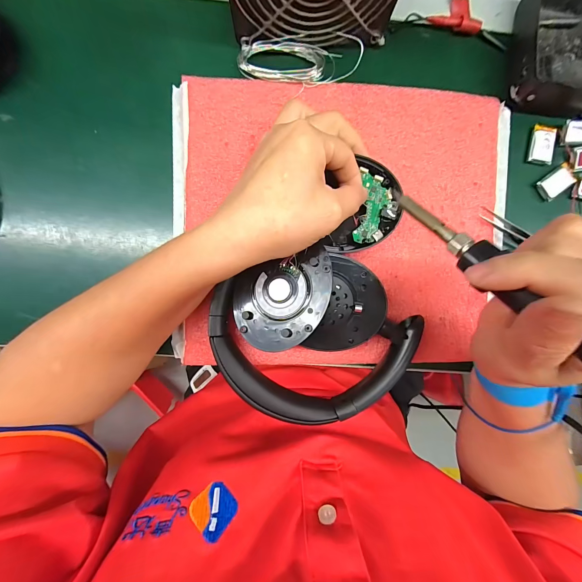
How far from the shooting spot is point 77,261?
0.782ft

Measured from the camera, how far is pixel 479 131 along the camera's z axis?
0.787ft

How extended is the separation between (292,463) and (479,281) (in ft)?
0.602

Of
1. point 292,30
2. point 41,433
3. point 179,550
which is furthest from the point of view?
point 292,30

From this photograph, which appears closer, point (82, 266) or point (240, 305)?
point (240, 305)

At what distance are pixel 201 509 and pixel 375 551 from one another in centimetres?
10.6

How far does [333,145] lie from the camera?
0.171 metres

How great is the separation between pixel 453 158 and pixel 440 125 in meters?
0.030

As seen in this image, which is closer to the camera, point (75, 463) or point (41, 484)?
point (41, 484)

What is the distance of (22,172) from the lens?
23.0 centimetres

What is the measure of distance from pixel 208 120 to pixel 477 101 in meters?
0.225

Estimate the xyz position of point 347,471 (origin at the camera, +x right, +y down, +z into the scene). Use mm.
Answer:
(44, 140, 221)

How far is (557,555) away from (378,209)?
0.272 metres

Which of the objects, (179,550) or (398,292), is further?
(398,292)

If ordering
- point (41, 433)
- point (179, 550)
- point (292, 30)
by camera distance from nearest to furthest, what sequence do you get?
point (179, 550), point (41, 433), point (292, 30)

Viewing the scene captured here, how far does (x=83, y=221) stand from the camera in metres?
0.237

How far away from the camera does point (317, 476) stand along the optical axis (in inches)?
8.29

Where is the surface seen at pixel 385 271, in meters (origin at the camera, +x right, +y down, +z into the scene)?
(0.080, -0.016, 0.241)

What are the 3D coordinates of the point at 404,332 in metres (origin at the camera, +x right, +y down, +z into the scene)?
(0.089, 0.033, 0.222)

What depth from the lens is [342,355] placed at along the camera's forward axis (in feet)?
0.792

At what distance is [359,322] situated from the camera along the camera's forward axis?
0.706ft

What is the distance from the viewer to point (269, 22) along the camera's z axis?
213 mm

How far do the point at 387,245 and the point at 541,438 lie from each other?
0.630ft
